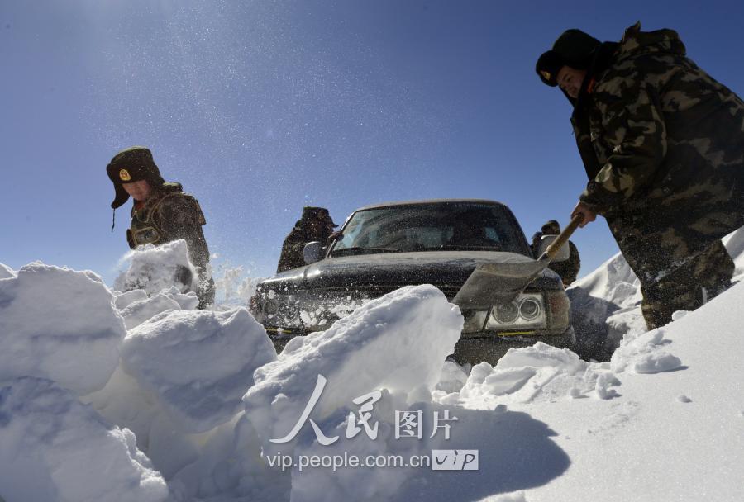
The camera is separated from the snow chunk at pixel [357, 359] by 144cm.
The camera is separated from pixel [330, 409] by 139cm.
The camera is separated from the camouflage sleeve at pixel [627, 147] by 242cm.
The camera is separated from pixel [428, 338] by 161cm.
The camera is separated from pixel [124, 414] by 148cm.
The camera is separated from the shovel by 230cm.
